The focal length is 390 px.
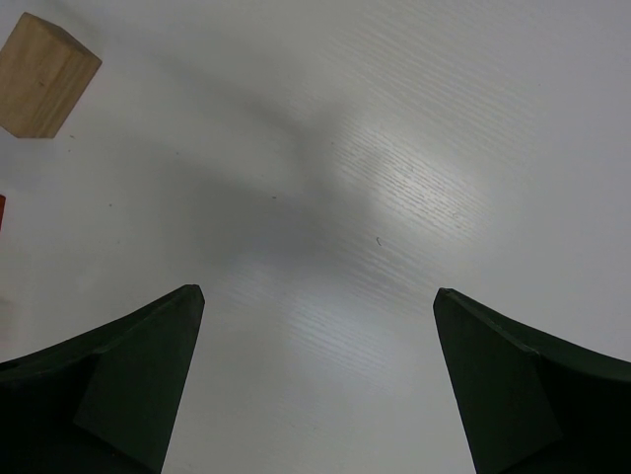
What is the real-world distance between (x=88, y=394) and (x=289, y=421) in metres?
0.242

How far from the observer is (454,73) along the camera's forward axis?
0.232 metres

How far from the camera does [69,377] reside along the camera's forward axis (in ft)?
0.235

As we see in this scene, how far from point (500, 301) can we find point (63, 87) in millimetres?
305

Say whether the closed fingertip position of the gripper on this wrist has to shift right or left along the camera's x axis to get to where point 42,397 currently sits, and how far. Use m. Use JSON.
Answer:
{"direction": "left", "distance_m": 0.045}

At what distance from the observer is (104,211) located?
0.829 feet

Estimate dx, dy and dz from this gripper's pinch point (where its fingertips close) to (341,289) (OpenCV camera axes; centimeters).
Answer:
(1.6, 1.1, 11.8)

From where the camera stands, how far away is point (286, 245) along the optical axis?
0.259m

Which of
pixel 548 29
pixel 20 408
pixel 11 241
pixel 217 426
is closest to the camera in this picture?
pixel 20 408

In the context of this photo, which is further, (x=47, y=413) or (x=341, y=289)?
(x=341, y=289)

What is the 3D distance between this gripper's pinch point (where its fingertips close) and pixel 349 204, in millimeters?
115

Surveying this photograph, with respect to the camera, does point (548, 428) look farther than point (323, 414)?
No

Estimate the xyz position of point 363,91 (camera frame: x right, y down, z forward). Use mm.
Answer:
(25, -91, 235)

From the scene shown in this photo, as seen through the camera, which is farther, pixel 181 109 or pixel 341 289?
pixel 341 289

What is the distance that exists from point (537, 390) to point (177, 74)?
240 millimetres

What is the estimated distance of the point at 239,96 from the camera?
0.235 meters

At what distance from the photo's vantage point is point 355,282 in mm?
266

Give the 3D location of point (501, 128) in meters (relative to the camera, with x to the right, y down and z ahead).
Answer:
(0.112, -0.070, 0.241)

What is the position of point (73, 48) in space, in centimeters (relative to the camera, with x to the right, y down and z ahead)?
(-13.5, -10.4, 20.8)

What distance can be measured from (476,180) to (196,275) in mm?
196

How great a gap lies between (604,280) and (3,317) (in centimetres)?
42.3

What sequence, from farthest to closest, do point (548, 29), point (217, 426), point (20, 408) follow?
point (217, 426), point (548, 29), point (20, 408)

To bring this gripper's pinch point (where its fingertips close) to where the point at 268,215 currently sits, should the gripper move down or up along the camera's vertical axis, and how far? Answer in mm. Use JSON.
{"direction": "up", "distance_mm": 39}

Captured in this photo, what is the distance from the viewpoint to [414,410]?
29.2 centimetres

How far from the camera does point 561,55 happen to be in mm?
230

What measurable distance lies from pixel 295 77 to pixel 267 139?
0.040 metres

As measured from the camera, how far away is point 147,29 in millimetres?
225
